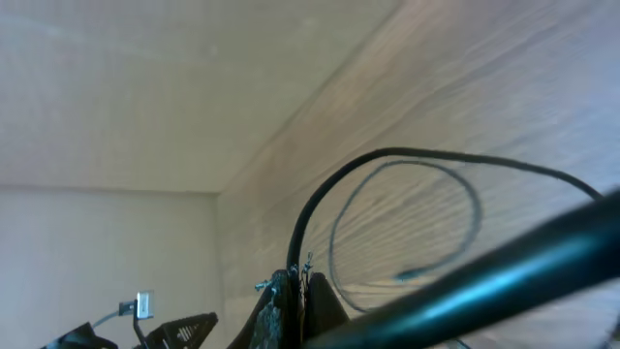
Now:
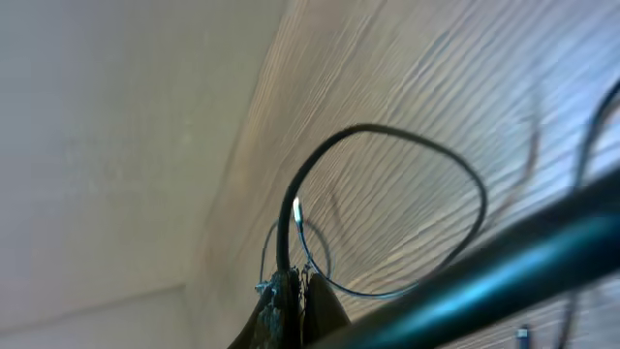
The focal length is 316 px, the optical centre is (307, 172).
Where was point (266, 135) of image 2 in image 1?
[417, 53]
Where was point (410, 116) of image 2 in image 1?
out of view
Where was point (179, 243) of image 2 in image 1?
[234, 154]
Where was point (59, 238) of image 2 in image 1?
[123, 110]
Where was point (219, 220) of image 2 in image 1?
[293, 142]
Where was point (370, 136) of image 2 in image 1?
out of view
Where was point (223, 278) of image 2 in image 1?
[277, 204]
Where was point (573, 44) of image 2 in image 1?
out of view
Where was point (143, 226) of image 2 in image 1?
[210, 124]
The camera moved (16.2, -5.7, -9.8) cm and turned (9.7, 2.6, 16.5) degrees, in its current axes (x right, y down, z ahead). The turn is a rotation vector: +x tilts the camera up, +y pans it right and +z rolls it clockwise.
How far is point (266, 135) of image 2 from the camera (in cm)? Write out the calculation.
Same point in image 1: (417, 53)
Lens distortion: small
Without the rotation = (417, 53) rotated by (-9.7, -2.6, -16.5) degrees = (368, 89)
Shift in x = 368 - 266 = 102 px
Pixels from centre = 368 - 307 = 61 px
Depth = (focal length * move right - pixels from centre * move ahead) / shift = (316 * 16.2 - 61 * (-9.8)) / 102 = (5119.2 - (-597.8)) / 102 = 5717 / 102 = 56.0 cm
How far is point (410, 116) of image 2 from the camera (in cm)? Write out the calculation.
Same point in image 1: out of view, so can't triangulate
Estimated depth: about 31.6 cm
